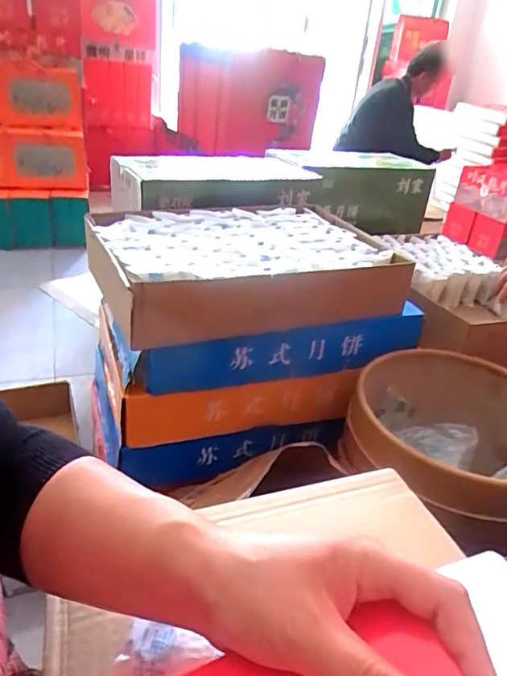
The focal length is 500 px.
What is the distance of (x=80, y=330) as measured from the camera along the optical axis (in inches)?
64.91

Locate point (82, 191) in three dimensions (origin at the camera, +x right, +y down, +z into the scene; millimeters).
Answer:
(-707, -604, 2072)

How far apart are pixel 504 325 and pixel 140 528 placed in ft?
2.553

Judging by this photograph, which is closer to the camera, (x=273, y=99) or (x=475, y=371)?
(x=475, y=371)

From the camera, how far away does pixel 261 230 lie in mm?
863

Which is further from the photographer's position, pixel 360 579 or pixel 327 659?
pixel 360 579

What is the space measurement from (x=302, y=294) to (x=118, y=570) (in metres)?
0.523

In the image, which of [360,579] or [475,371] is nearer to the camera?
[360,579]

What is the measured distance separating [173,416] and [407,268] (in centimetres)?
43.8

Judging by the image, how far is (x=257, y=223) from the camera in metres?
0.883

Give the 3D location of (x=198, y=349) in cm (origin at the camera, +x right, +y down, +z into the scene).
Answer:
(-7.5, 1.6, 68.0)

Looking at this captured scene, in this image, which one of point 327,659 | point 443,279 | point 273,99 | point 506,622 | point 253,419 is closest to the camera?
point 327,659

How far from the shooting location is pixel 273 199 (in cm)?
106.2

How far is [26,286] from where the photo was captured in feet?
6.247

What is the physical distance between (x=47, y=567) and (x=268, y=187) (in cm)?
88.7

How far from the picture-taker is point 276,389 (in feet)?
2.572

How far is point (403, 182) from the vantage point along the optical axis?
1359 millimetres

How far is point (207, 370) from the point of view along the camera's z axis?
72.4 centimetres

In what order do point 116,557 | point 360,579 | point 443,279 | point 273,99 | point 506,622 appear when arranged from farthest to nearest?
1. point 273,99
2. point 443,279
3. point 506,622
4. point 116,557
5. point 360,579

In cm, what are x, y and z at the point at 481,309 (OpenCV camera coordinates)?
(51.8, -6.5, 114.0)

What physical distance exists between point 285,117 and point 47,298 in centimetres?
122.5

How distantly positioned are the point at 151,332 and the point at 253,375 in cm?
20.1

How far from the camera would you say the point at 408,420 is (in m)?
0.834
